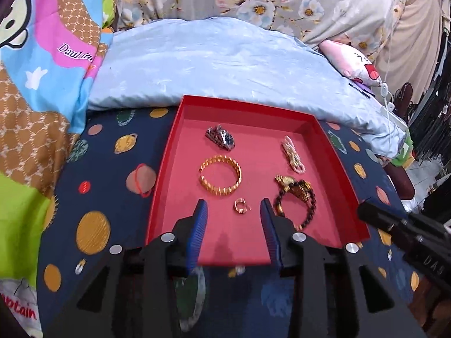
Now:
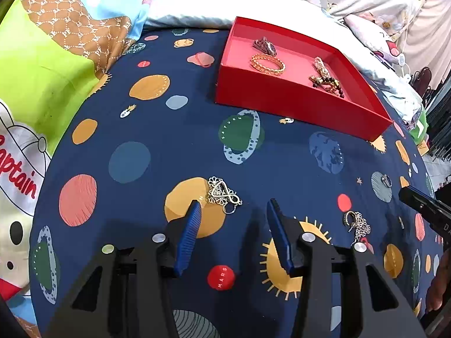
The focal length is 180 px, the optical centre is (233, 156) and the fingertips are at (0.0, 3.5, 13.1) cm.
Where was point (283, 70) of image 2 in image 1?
[239, 183]
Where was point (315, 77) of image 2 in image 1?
[283, 178]
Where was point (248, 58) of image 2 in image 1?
[197, 166]
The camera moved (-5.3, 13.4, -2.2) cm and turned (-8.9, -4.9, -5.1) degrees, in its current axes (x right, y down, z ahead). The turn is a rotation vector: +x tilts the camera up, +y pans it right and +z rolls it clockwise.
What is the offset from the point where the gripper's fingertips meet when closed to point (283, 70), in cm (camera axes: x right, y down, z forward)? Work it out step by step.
In image 1: (239, 183)
Lens distortion: too large to triangulate
Depth ≈ 25.1 cm
Right of the camera ≈ 7.9 cm
Down from the camera ≈ -13.4 cm
From the fingertips = (right, down, depth) − fingertips = (7.9, -13.4, 25.1) − (0.0, 3.5, 13.1) = (7.9, -16.9, 12.0) cm
Would closing now pinch that exact spot? no
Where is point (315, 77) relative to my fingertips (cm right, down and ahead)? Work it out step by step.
In image 1: (283, 178)
Lens distortion: too large to triangulate
Depth ≈ 26.6 cm
Right of the camera ≈ 14.3 cm
Down from the camera ≈ -13.5 cm
From the fingertips = (right, down, depth) − fingertips = (14.3, -13.5, 26.6) − (0.0, 3.5, 13.1) = (14.3, -17.0, 13.5) cm
Would closing now pinch that exact spot? no
